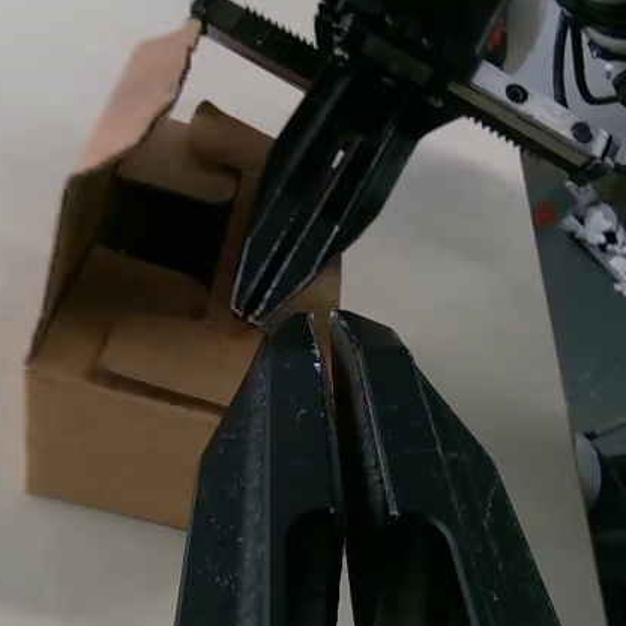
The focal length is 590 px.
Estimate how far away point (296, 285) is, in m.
0.13
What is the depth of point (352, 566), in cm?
6.6
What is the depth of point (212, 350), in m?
0.13
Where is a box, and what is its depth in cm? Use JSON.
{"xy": [140, 353], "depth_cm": 12.5}
